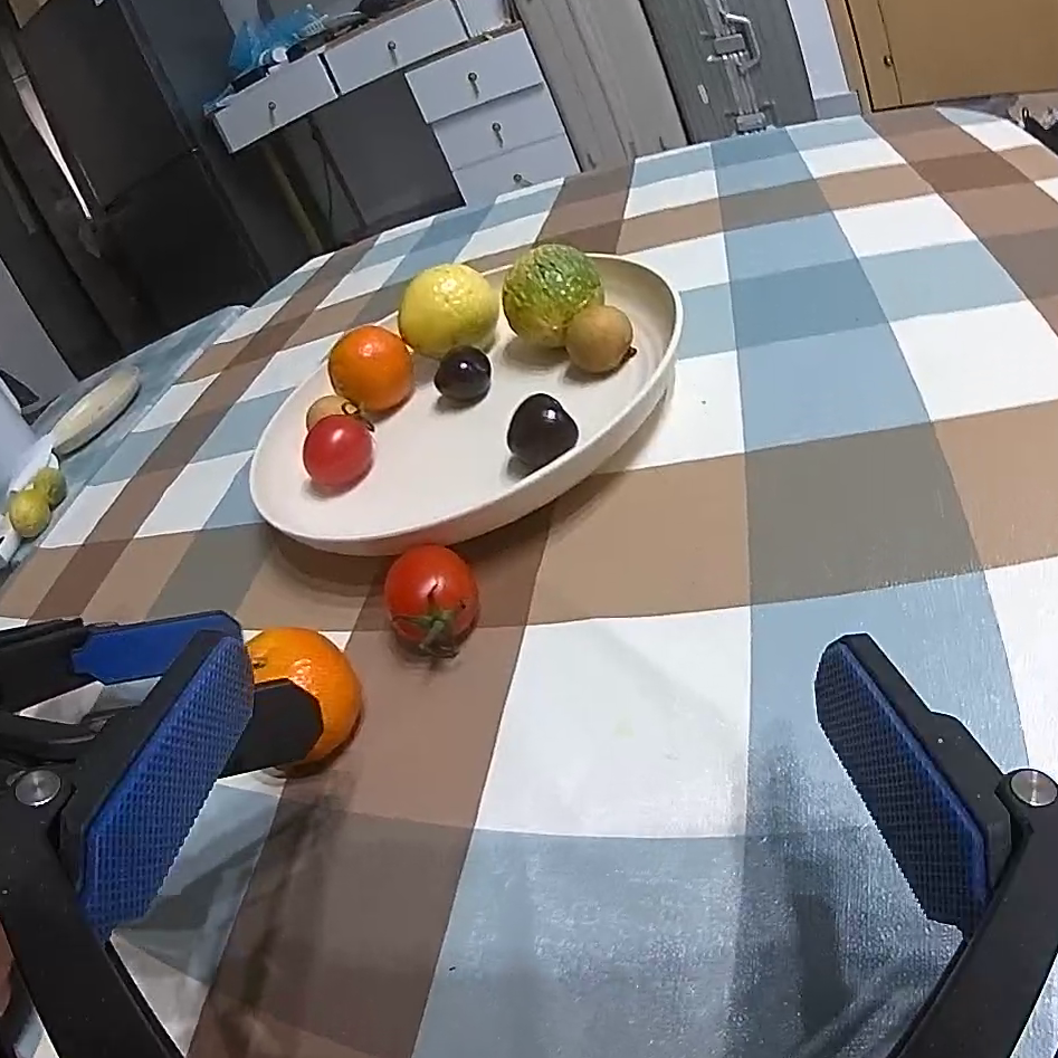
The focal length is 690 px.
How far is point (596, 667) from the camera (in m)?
0.178
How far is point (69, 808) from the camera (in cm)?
6.0
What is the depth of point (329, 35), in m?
1.741
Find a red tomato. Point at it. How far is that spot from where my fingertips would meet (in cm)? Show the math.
Where the fingertips would meet: pixel (538, 640), depth ≈ 12.9 cm
Red tomato: pixel (337, 448), depth ≈ 27.9 cm
Forward = object depth - fingertip depth = 27.9 - 12.9 = 15.0 cm
Right of the fingertips ≈ -8.3 cm
Down from the fingertips ≈ -3.8 cm
Total distance = sqrt(forward^2 + right^2 + down^2) = sqrt(15.0^2 + (-8.3)^2 + (-3.8)^2) = 17.6 cm
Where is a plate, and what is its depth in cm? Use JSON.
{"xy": [114, 392], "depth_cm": 92.5}
